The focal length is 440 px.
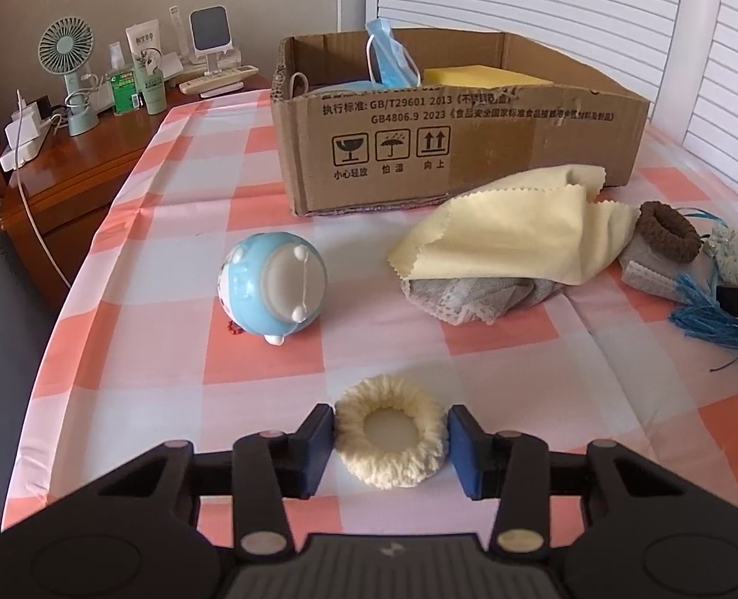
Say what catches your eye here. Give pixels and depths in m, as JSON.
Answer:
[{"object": "desk fan", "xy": [65, 49], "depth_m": 0.490}, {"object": "wooden nightstand", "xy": [75, 165], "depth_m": 0.486}, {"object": "cream scrunchie", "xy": [391, 441], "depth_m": 0.144}, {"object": "pink-checked worktop", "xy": [257, 165], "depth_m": 0.318}]

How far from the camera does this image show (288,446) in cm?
10.7

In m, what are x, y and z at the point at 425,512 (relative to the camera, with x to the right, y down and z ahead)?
(0.019, 0.073, 0.137)

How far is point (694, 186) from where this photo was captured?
302 mm

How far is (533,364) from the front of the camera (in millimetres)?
182

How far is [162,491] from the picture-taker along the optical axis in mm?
71

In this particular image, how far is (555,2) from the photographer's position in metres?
0.50

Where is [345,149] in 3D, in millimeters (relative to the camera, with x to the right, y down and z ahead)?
(-14, -83, 232)

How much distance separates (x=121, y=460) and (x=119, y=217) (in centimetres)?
19.3

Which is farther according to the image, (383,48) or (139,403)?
(383,48)

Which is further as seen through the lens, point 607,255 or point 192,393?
point 607,255

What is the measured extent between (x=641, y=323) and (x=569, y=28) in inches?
21.10

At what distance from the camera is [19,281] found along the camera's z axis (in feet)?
1.53

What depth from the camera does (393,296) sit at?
0.21m

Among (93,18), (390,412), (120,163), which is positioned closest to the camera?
(390,412)

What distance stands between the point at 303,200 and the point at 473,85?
17.6 centimetres

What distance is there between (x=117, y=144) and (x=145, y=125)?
0.06 meters

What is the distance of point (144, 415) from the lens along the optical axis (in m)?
0.17
